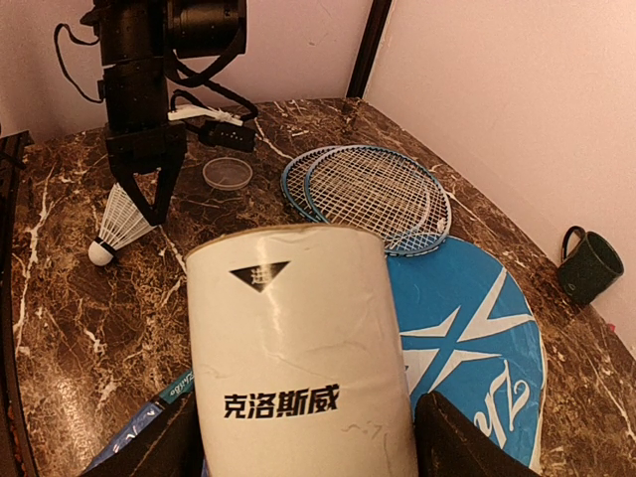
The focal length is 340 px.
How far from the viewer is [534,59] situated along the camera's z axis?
0.43m

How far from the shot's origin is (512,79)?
1.563 ft

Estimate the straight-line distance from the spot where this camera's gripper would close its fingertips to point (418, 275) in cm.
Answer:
29.7

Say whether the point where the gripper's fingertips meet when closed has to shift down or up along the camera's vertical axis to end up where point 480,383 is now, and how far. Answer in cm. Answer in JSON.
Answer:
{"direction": "down", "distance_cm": 8.4}

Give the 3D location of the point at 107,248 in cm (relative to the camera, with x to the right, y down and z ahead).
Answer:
(-19.6, 0.9, 29.3)

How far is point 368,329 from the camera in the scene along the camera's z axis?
0.246 feet

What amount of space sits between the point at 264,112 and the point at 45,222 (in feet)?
1.38

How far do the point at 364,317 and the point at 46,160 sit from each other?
52.6 cm

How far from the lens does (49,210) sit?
0.33 m

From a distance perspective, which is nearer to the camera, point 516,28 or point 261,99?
point 516,28

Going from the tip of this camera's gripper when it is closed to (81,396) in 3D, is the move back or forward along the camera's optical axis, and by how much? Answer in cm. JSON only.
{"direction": "forward", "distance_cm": 11.8}

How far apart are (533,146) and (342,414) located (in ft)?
1.95

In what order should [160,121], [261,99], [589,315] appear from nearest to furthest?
[160,121] → [589,315] → [261,99]

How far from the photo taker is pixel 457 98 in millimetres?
579

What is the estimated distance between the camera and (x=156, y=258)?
1.062ft

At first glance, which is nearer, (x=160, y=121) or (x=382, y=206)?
(x=160, y=121)

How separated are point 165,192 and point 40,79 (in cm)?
38.2

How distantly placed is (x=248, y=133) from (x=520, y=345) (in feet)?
1.18

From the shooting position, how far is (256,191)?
0.43 m

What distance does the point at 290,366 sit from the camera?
67 mm

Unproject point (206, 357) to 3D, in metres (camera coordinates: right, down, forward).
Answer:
(-0.024, 0.028, 0.074)

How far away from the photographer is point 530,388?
26.9 centimetres

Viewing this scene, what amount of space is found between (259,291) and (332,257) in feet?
0.06

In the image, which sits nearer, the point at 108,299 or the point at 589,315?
the point at 108,299

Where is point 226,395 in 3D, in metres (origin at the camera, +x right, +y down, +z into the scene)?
(-0.018, 0.034, 0.069)

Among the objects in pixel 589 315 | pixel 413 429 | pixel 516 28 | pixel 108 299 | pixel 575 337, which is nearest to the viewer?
pixel 413 429

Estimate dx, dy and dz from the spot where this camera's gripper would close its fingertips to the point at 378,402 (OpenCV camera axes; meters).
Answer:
(0.015, -0.015, -0.023)
